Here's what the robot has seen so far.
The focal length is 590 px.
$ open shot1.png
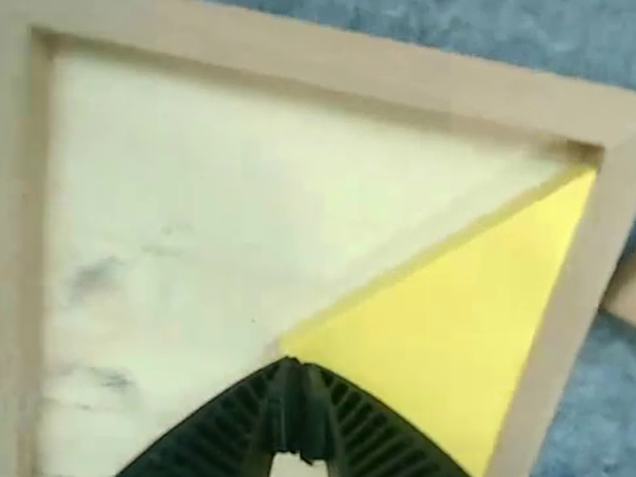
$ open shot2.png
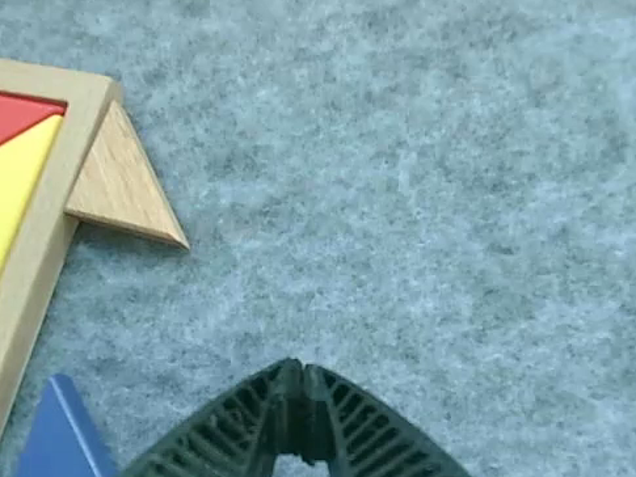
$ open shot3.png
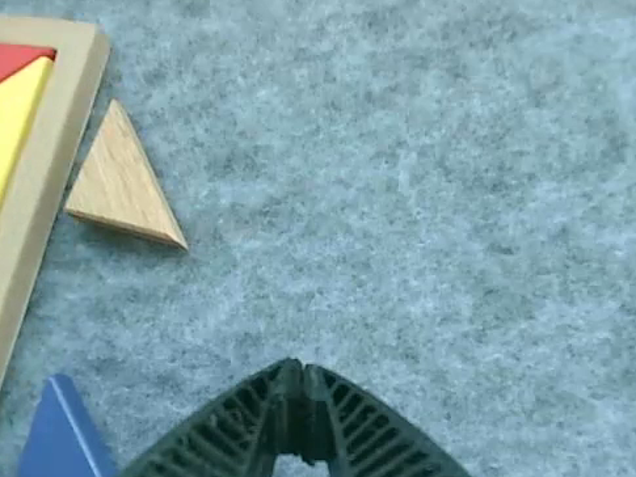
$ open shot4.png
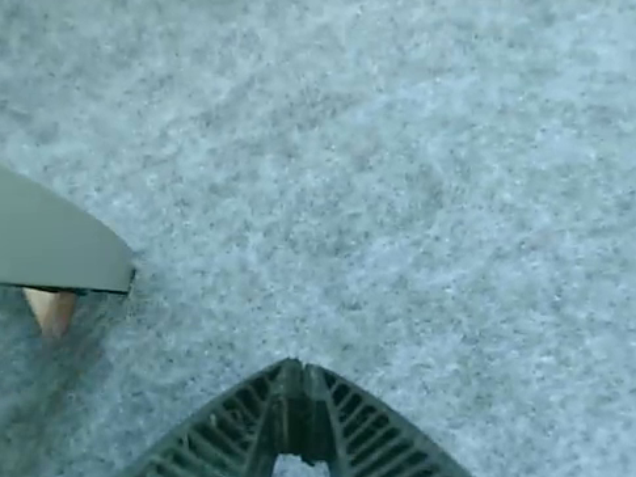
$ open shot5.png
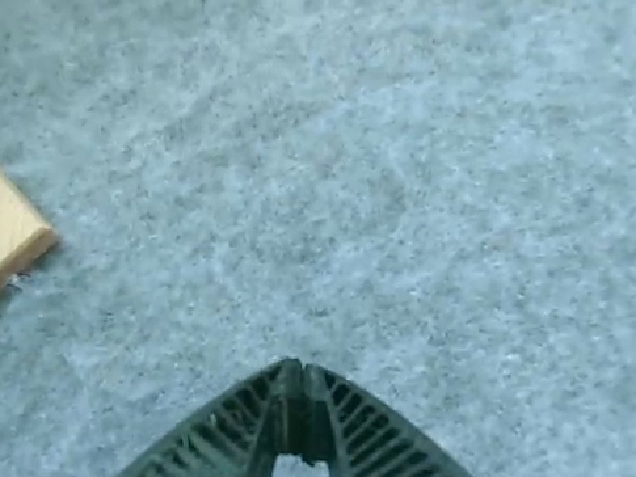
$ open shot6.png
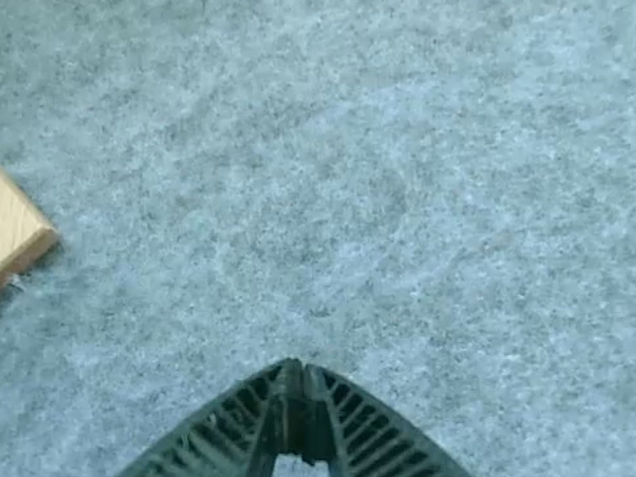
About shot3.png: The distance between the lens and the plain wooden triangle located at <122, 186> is 6.2 in.
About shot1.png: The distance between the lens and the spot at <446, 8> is 4.2 in.
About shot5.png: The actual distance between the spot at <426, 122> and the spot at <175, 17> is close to 3.8 in.
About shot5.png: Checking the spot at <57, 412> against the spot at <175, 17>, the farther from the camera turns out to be the spot at <175, 17>.
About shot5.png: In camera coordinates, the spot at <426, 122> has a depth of 6.9 in.
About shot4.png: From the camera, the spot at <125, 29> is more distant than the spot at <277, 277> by 1.7 in.
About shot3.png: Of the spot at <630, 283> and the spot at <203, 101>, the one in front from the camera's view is the spot at <630, 283>.
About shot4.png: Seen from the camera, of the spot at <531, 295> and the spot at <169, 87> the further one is the spot at <169, 87>.
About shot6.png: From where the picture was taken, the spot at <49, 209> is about 7.3 in away.
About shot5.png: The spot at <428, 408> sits 5.7 in from the camera.
